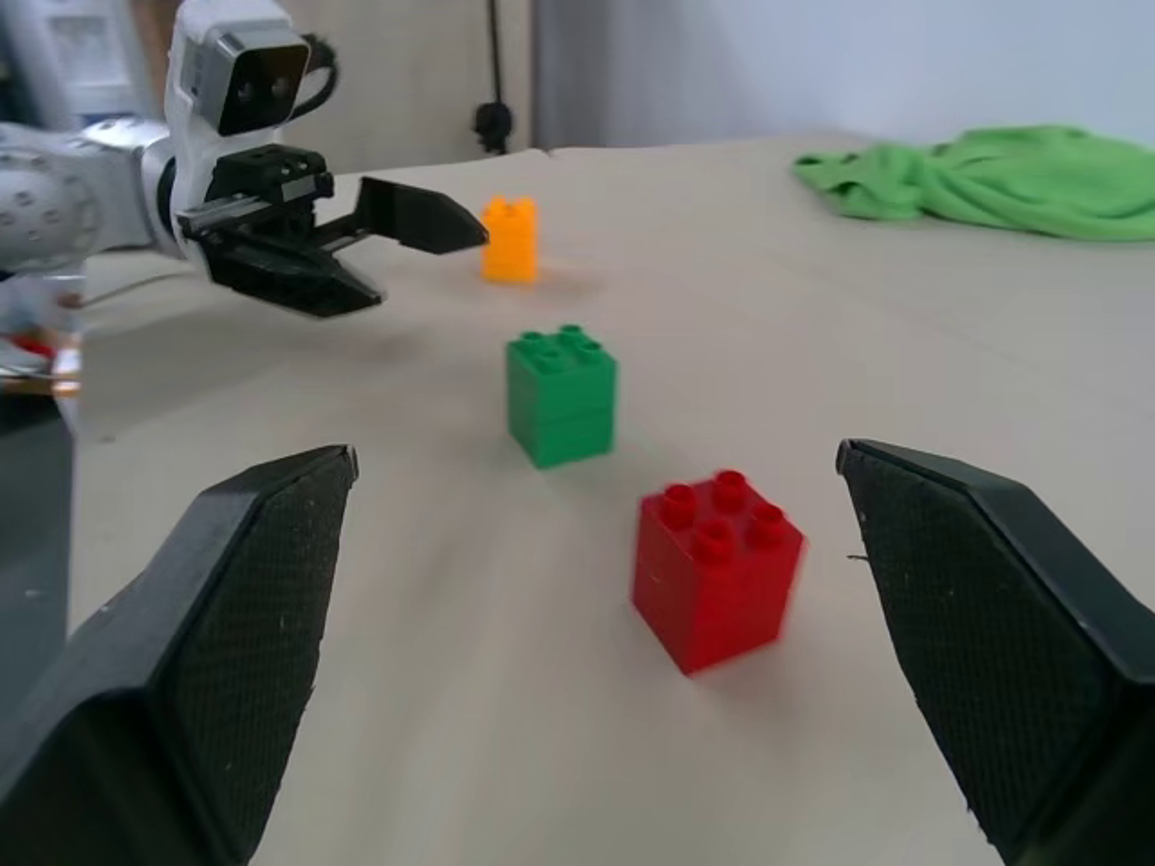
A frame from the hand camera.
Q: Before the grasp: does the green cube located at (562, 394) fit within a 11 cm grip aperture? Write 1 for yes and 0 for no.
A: 1
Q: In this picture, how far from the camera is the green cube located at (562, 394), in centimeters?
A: 25.8 cm, roughly.
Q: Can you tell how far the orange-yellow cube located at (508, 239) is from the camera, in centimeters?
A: Somewhere near 41.8 cm.
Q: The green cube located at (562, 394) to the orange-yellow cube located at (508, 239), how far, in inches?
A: About 7.5 in apart.
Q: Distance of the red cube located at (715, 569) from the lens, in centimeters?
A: I'd estimate 17.0 cm.
